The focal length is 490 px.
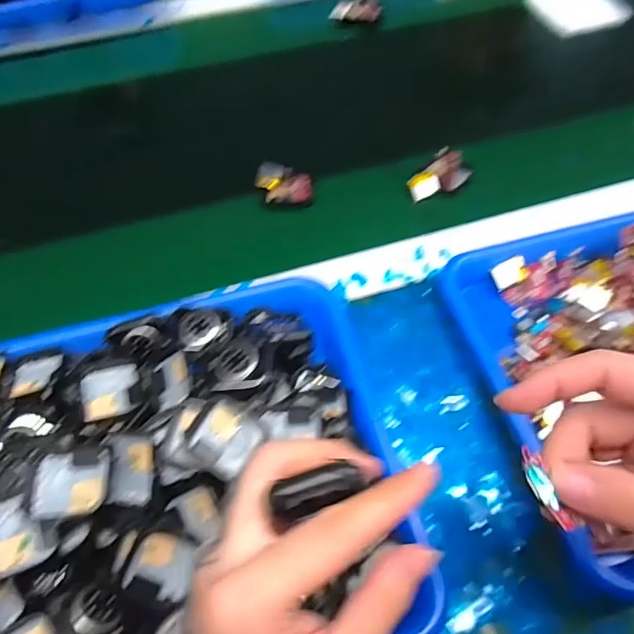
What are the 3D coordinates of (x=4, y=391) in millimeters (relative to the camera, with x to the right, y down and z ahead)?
(-200, 48, 306)

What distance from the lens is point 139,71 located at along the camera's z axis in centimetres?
65.8

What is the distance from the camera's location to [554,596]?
28.7 centimetres

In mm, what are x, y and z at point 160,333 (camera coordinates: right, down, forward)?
(-109, 13, 340)

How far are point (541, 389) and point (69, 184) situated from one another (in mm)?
1192

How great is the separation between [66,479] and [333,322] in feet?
0.641

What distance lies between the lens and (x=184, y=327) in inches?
13.12

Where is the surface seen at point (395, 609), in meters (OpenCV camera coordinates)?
(0.030, 0.112, 0.180)

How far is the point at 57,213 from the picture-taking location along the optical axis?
115.5 centimetres

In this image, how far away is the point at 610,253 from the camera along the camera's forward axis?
0.390m

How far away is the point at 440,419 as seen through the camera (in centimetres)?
33.8

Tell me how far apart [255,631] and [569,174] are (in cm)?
165.1

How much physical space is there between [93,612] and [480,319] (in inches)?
12.03

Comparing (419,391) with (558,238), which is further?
(558,238)

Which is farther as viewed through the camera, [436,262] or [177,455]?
[436,262]

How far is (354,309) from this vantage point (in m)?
0.388

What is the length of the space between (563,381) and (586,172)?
150.2cm

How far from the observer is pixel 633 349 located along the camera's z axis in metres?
0.320

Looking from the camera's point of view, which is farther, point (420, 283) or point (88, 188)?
point (88, 188)

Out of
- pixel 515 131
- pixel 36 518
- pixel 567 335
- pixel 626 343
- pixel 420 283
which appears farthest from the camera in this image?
pixel 515 131

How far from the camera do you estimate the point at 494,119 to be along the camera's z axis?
5.275 ft

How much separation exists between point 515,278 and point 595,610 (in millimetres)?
228

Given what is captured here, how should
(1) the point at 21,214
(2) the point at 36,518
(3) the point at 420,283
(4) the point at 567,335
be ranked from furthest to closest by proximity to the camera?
(1) the point at 21,214 > (3) the point at 420,283 > (4) the point at 567,335 > (2) the point at 36,518
